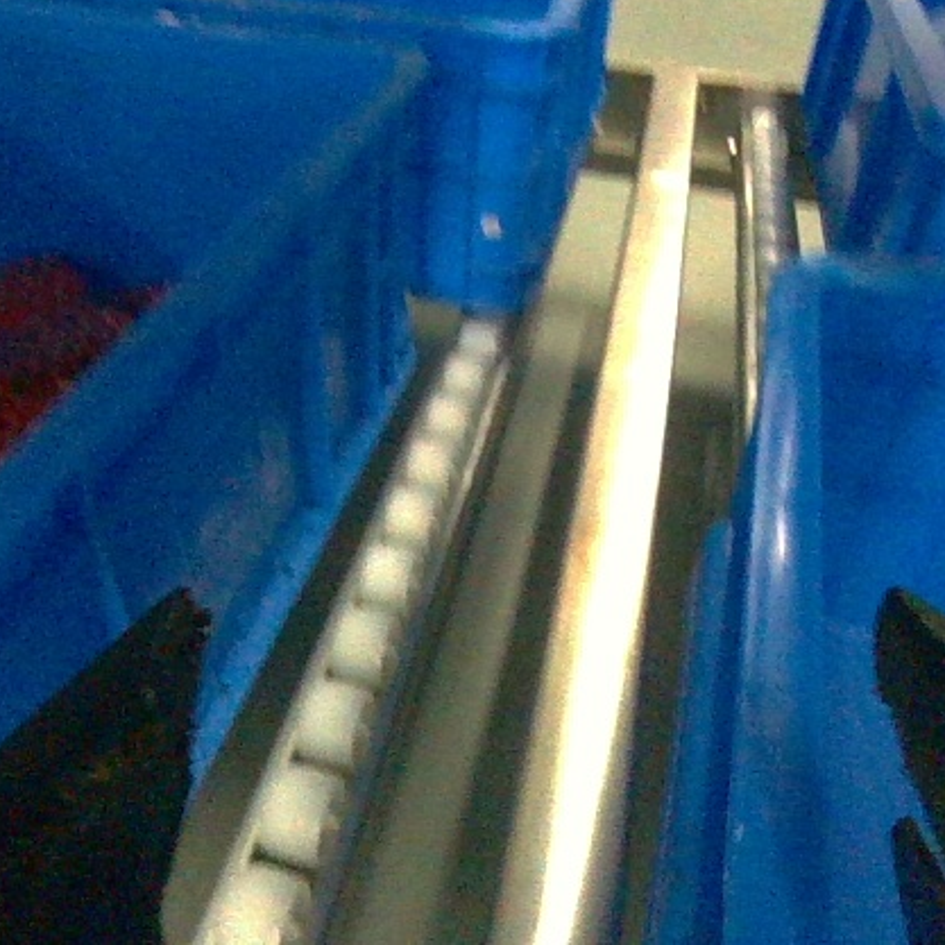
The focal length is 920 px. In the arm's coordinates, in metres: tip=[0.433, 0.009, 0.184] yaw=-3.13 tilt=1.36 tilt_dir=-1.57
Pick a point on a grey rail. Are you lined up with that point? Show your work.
Grey rail: pixel (624, 492)
Going straight down, the gripper lands: below the picture
Gap right in the picture ≈ 0.071 m
Gap up in the picture ≈ 0.233 m
Picture right, in the arm's axes = (cos(yaw), sin(yaw)) = (cos(-3.13), sin(-3.13)) = (-1.000, -0.012)
Picture up, in the arm's axes = (-sin(yaw), cos(yaw)) = (0.012, -1.000)
Move = gap right * picture right + gap up * picture up = 0.071 * (-1.000, -0.012) + 0.233 * (0.012, -1.000) = (-0.068, -0.234) m
Goal = tip + move = (0.433, 0.009) + (-0.068, -0.234) = (0.365, -0.225) m
Distance to move = sqrt((-0.068)^2 + (-0.234)^2) = 0.244 m
Lined up (within 0.02 m)? 0.244 >= 0.02, so no
